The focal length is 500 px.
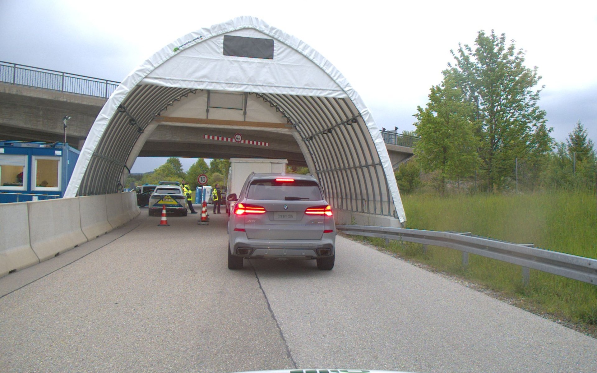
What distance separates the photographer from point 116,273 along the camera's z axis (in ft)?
28.8

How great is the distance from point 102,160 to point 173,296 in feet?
42.4

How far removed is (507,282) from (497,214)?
5232 millimetres

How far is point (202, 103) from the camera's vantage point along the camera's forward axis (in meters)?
25.5

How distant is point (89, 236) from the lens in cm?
1351

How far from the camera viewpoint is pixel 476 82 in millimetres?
31743

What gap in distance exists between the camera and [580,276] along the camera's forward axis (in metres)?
6.37

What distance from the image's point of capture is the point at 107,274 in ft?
27.7

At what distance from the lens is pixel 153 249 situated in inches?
476

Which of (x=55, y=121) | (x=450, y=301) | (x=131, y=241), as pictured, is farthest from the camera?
(x=55, y=121)

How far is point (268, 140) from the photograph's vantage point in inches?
1614

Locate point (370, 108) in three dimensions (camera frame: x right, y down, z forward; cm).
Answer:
(224, -239, 1680)

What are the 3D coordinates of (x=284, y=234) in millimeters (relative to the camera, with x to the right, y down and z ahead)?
(-316, 819, 8500)

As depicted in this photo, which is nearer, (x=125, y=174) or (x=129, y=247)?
(x=129, y=247)

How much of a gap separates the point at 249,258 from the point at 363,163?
11.2 m

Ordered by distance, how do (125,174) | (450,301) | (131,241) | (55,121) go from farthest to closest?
(55,121), (125,174), (131,241), (450,301)

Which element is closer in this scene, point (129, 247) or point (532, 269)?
point (532, 269)

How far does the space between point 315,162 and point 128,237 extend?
45.2 feet

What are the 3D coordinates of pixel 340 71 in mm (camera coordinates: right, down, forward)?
(1238, -3547, 16660)

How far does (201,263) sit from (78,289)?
2903mm

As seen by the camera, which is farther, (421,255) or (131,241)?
(131,241)

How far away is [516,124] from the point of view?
30318 mm

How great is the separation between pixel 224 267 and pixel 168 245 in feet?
12.9
